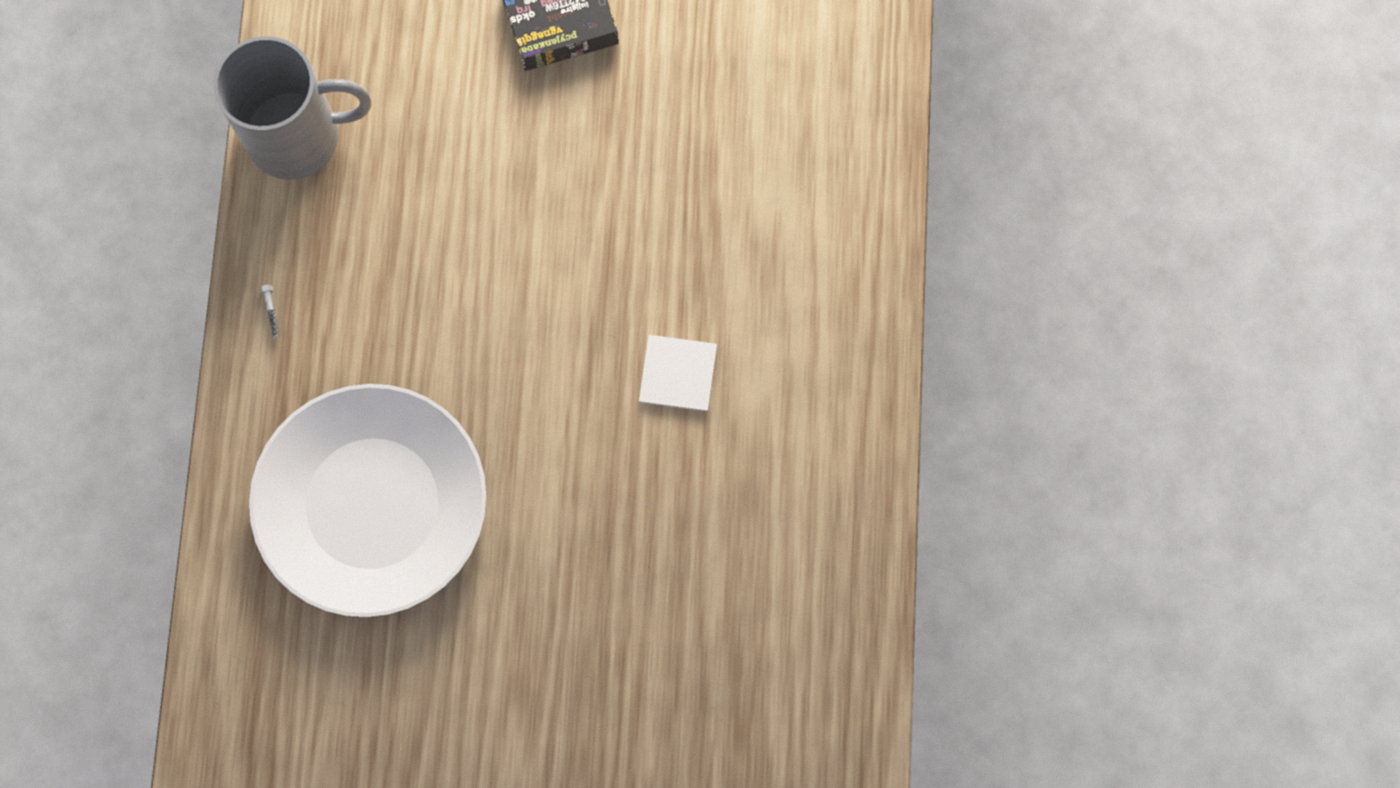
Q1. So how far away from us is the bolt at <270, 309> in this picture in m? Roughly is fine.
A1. 1.6 m

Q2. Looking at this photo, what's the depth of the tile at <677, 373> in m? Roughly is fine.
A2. 1.6 m

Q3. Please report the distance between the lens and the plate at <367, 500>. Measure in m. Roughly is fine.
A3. 1.6 m

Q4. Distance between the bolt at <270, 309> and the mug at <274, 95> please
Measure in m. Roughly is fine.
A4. 0.2 m

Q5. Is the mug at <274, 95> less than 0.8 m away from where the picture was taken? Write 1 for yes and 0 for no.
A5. 0

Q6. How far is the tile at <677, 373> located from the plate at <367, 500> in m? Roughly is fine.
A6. 0.3 m

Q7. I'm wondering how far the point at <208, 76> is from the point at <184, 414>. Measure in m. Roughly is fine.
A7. 0.4 m

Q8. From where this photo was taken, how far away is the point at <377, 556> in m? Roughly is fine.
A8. 1.6 m

